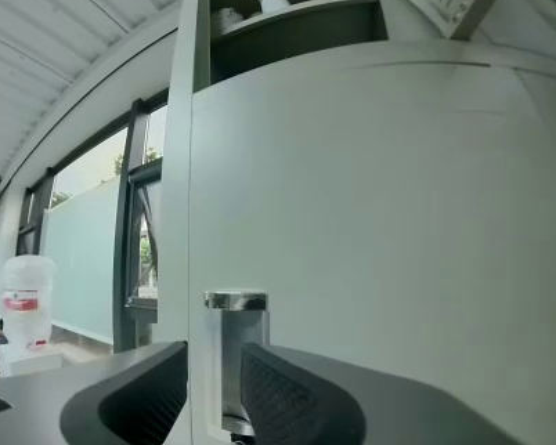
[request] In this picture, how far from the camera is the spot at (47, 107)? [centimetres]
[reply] 111.0cm
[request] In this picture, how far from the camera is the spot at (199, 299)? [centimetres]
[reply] 12.5cm
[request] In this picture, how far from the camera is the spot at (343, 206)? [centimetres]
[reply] 12.4cm
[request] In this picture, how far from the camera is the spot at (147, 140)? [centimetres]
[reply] 128.9cm
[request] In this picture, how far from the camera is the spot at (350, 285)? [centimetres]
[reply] 11.3cm
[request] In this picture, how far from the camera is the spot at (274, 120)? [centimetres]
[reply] 14.5cm
